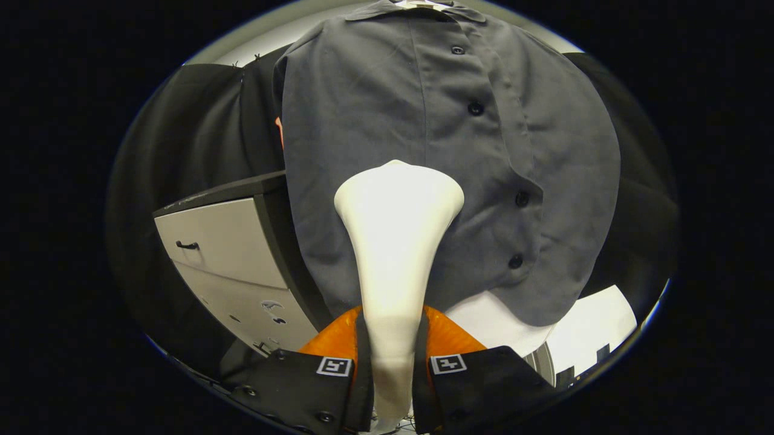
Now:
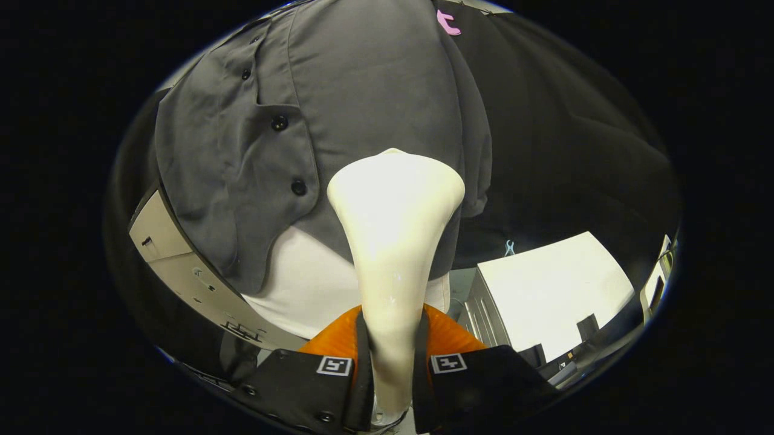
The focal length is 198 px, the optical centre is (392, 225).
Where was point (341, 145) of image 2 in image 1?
[554, 237]
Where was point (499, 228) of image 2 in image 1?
hidden
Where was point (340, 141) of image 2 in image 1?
[554, 233]
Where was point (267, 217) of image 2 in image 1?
[471, 286]
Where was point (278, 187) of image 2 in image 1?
[499, 262]
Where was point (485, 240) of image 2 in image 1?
hidden
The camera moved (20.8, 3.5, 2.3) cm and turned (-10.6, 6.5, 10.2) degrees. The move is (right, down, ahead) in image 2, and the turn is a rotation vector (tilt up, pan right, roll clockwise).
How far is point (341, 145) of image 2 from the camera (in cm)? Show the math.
Same point in image 1: (554, 237)
Lens distortion: too large to triangulate
Depth ≈ 16.4 cm
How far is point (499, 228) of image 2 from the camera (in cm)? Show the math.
Same point in image 1: hidden, so can't triangulate
Depth ≈ 103.9 cm
